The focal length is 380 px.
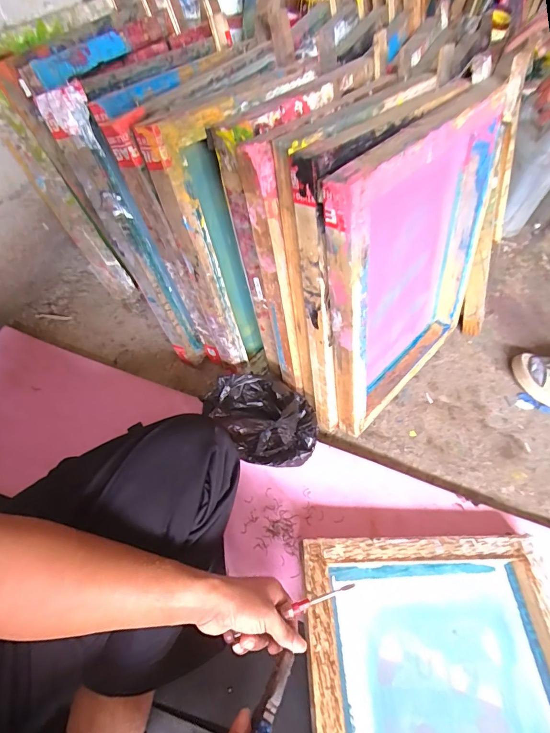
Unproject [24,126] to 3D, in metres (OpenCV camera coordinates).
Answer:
(-0.371, -0.356, 0.562)

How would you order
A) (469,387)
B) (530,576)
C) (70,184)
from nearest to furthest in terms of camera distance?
(530,576) < (70,184) < (469,387)

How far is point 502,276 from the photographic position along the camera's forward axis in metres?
0.993

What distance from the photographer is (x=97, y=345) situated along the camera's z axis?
2.570ft

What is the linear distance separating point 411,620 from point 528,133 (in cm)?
106.6

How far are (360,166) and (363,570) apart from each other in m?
0.550

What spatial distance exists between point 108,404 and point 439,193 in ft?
2.188

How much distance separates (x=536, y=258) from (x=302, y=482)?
925 mm

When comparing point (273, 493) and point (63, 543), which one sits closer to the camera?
point (63, 543)

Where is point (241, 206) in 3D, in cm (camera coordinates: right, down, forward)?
(-4.5, -21.6, 51.0)

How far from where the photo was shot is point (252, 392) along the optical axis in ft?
2.307

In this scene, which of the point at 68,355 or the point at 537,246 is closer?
the point at 68,355

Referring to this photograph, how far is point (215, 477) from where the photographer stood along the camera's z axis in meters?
0.495

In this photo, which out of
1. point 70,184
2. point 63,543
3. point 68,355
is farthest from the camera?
point 68,355

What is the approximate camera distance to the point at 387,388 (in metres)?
0.737

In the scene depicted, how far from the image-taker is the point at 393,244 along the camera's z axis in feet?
1.860

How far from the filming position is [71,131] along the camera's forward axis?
0.479m

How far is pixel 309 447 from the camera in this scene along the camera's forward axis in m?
0.632

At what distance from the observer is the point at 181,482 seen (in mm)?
469

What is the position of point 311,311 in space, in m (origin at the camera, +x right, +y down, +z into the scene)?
(0.052, -0.078, 0.542)

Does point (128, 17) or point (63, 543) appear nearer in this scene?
point (63, 543)

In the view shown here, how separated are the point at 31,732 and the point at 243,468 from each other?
38.2 cm

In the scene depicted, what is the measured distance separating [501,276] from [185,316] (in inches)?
32.26
